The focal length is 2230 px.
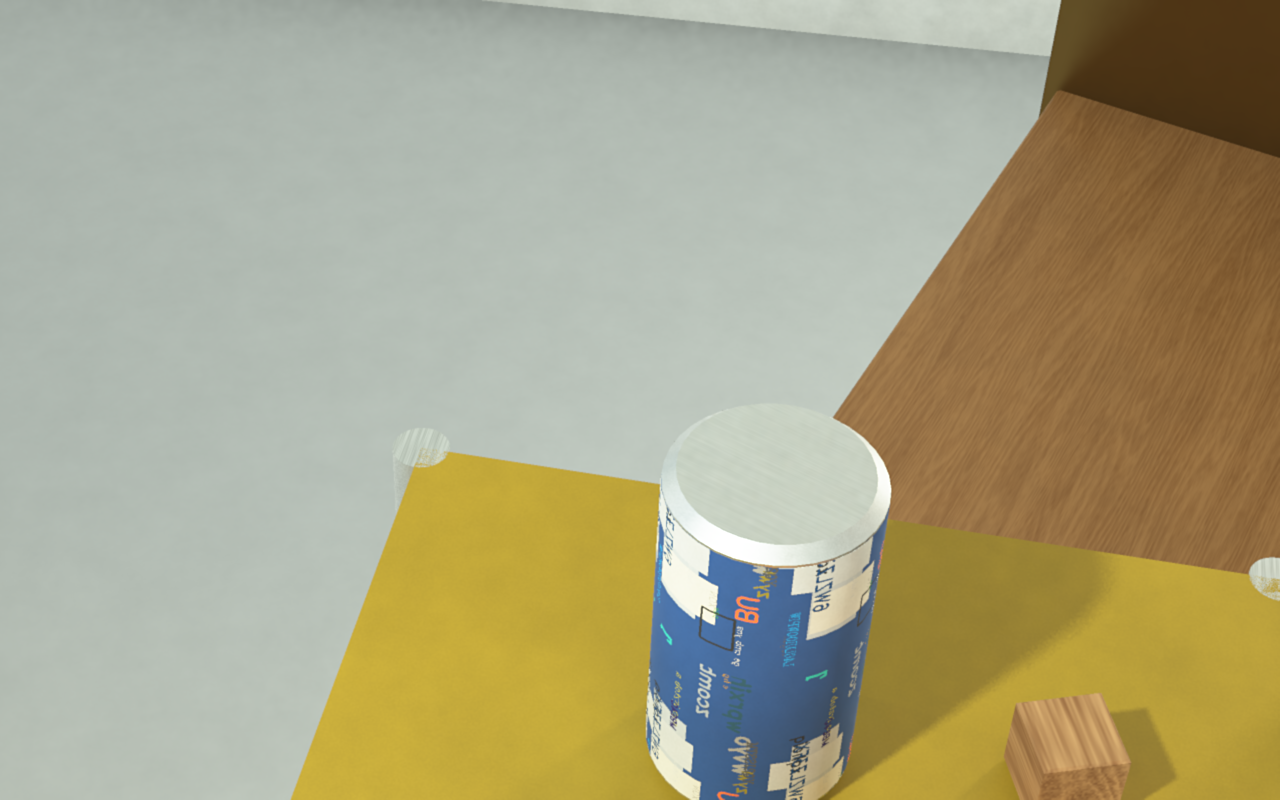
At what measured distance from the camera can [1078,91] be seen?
1670 millimetres

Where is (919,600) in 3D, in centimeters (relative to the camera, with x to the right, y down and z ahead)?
(9.6, 6.9, 76.8)

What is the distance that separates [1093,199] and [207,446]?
4.639ft

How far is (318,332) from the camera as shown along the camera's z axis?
285.7 cm

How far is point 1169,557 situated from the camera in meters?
1.32

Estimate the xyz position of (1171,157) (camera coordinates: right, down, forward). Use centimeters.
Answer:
(38.6, -17.6, 161.8)

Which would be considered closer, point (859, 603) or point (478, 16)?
point (859, 603)

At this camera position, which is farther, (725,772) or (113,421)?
(113,421)

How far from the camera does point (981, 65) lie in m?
3.37

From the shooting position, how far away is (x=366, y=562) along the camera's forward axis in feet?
8.41

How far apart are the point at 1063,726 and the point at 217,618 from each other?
6.243 ft

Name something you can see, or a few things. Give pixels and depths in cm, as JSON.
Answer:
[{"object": "can", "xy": [762, 602], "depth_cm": 62.5}]

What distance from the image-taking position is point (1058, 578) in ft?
2.55

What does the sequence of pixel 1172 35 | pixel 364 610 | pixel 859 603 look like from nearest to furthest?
pixel 859 603
pixel 364 610
pixel 1172 35

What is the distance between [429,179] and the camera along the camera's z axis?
3105mm

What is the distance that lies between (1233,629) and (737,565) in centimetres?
23.1

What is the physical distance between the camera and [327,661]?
2451 mm

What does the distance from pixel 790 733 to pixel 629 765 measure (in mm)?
68
